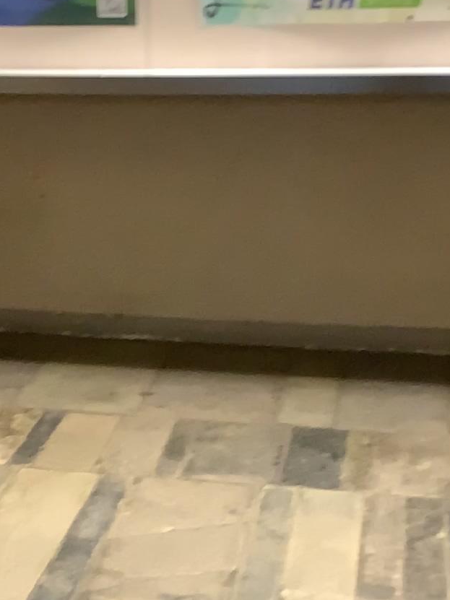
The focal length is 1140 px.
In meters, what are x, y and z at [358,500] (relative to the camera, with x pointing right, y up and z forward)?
(0.29, -0.43, 2.48)

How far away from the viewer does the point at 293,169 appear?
10.7 feet

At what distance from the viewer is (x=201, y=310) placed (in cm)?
341

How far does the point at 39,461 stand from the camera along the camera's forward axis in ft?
8.65

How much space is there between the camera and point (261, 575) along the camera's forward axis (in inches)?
85.4

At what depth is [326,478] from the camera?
101 inches

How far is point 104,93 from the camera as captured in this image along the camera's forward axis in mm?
3238

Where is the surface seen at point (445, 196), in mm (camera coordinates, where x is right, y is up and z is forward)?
(596, 276, 3211)

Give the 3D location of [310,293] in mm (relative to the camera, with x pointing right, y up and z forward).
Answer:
(244, 15, 3348)

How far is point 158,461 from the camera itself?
8.68 feet

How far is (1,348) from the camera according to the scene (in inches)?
133

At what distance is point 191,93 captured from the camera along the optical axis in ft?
10.5
